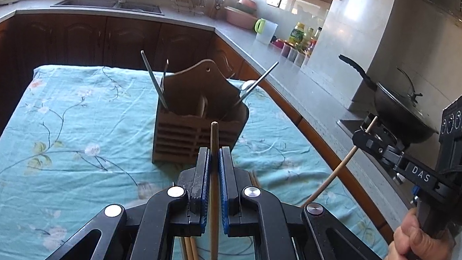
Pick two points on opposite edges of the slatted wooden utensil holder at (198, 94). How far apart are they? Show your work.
Physical size ≈ 14.5 cm
Edge pixels: (157, 109), (248, 115)
Size in the image = √((248 − 157)² + (115 − 109)²) = 91 px
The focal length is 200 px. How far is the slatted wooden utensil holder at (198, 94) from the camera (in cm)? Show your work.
Distance = focal length × physical size ÷ size in the image = 200 × 14.5 ÷ 91 = 31.9 cm
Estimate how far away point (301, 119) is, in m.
0.640
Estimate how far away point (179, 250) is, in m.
0.227
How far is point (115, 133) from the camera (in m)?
0.378
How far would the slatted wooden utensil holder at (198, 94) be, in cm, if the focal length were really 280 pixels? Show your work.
Distance = focal length × physical size ÷ size in the image = 280 × 14.5 ÷ 91 = 44.6 cm
